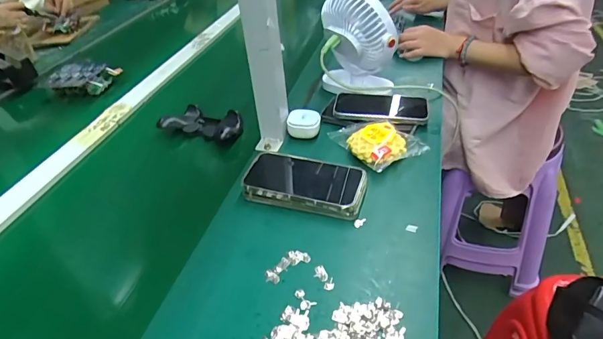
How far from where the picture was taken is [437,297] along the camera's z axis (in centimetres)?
43.0

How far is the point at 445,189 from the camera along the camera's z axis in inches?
44.03

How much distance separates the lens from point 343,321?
0.413 m

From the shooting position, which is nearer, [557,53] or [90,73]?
[557,53]

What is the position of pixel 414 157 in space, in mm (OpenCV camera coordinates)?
(169, -18, 603)

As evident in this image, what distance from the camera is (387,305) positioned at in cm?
42.3

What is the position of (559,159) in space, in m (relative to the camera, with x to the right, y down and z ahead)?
(0.640, -0.024, 1.000)

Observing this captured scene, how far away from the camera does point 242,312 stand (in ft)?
1.426

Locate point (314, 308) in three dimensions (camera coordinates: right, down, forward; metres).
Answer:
(0.014, 0.148, 0.429)

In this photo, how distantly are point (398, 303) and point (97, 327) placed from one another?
2.332 ft

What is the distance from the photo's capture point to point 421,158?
612 millimetres

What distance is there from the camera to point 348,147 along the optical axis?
2.080ft

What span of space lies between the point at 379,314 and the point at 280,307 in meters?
0.105

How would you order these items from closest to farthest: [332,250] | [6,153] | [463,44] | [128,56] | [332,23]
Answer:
[332,250] < [332,23] < [463,44] < [6,153] < [128,56]

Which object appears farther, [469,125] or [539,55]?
[469,125]

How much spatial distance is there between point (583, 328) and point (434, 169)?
0.343 metres

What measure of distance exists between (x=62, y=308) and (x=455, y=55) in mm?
986

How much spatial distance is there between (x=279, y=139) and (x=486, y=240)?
109.1 centimetres

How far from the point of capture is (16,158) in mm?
1039

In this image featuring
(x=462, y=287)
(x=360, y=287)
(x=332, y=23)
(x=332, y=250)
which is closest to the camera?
(x=360, y=287)

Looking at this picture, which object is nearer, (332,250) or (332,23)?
(332,250)

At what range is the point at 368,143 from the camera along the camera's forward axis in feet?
1.958

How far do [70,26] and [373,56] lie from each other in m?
1.037
